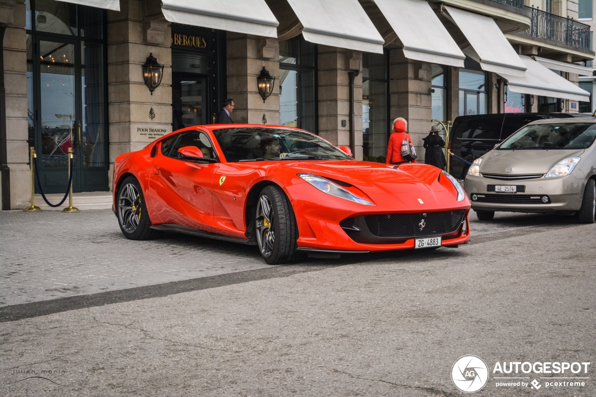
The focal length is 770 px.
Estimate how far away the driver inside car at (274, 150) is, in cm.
842.2
